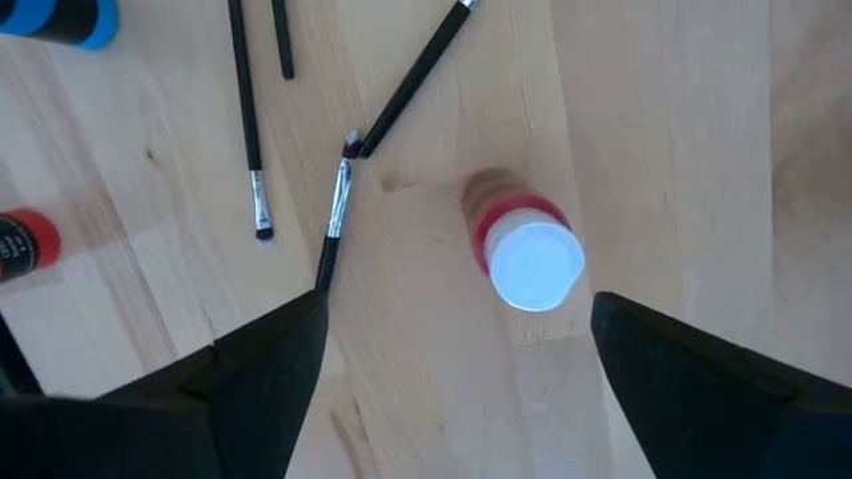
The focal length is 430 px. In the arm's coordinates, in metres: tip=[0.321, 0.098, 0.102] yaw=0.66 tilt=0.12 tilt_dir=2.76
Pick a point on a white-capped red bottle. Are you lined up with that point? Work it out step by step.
White-capped red bottle: at (529, 257)
Spot straight below the gripper: (458, 215)
Gap right in the image ≈ 0.018 m
Gap up in the image ≈ 0.009 m, after correcting for the viewing angle (in raw pixels, the point is below the landing spot)
Image right, in the arm's axes = (cos(yaw), sin(yaw)) = (cos(0.66), sin(0.66)) = (0.790, 0.613)
Image up, in the arm's axes = (-sin(yaw), cos(yaw)) = (-0.613, 0.790)
Move = gap right × image right + gap up × image up = 0.018 × (0.790, 0.613) + 0.009 × (-0.613, 0.790) = (0.009, 0.018) m
Target = tip + move = (0.321, 0.098) + (0.009, 0.018) = (0.330, 0.116) m
Distance to move = √(0.009² + 0.018²) = 0.02012 m
Lined up (within 0.02 m)? 0.02012 ≥ 0.02, so no
